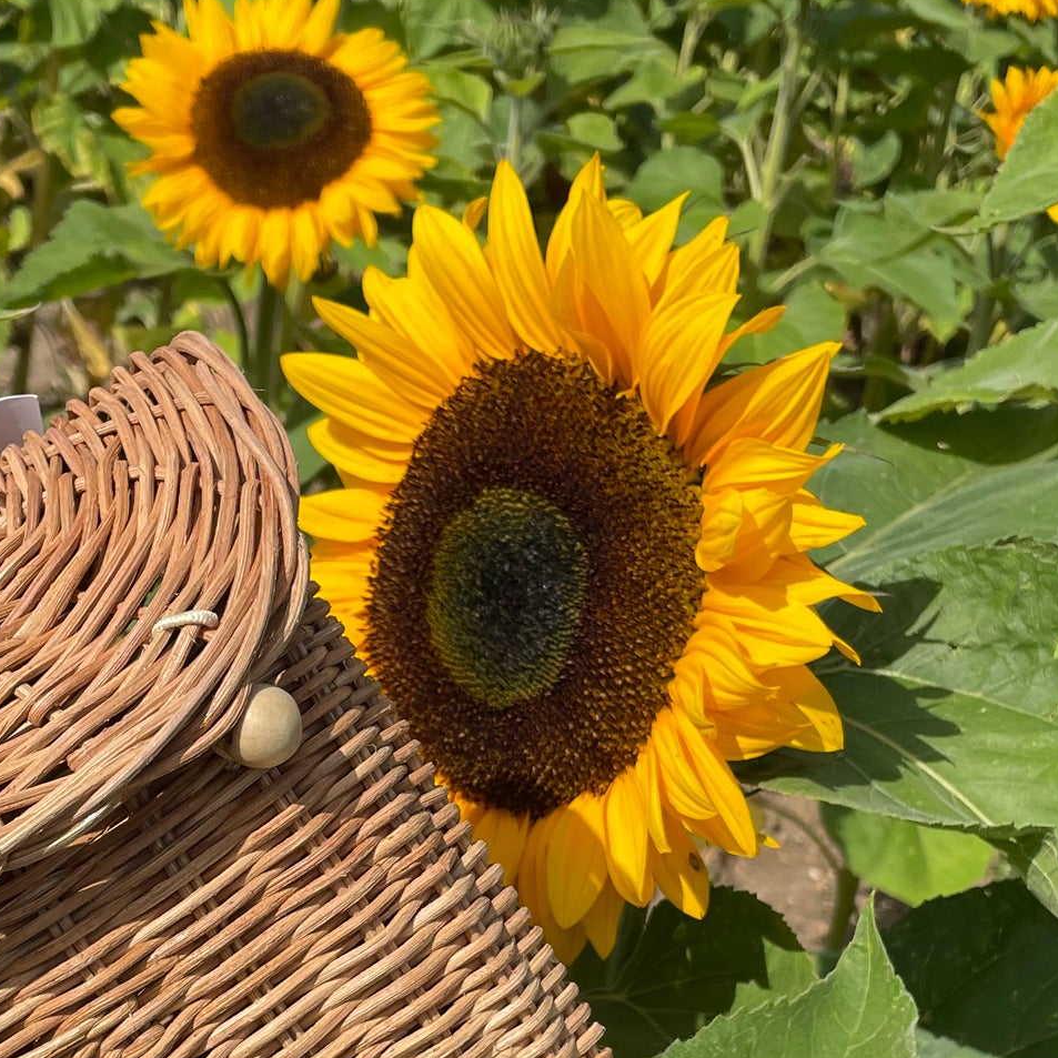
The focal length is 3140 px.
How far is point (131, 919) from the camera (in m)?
0.606
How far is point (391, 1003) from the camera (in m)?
0.631
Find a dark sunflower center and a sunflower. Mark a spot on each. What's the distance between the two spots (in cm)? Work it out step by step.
Dark sunflower center: pixel (533, 583), depth ~ 74.9 cm
Sunflower: pixel (576, 543), depth ~ 75.3 cm
Gap in the image plane ~ 1.4 cm
Depth gap = 75.3 - 74.9 = 0.4 cm
Distance = sqrt(gap in the image plane**2 + depth gap**2) = sqrt(1.4**2 + 0.4**2) = 1.5 cm
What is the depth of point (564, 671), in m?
0.746
